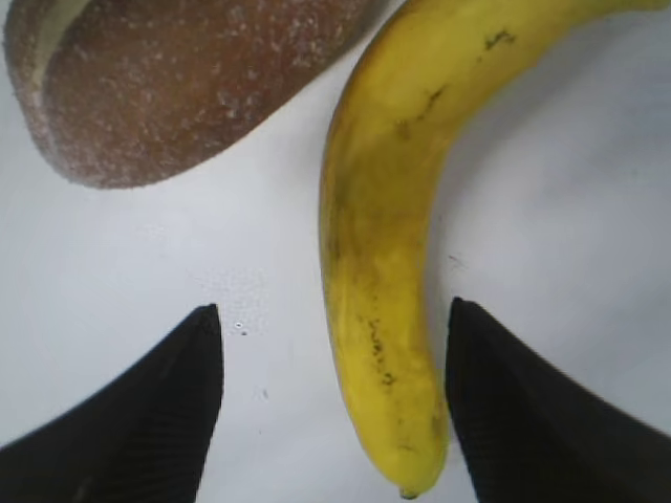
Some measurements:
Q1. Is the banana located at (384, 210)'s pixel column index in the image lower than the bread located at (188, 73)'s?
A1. no

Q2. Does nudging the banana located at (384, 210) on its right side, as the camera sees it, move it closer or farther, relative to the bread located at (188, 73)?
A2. closer

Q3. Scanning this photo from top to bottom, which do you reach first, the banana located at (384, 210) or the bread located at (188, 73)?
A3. the bread

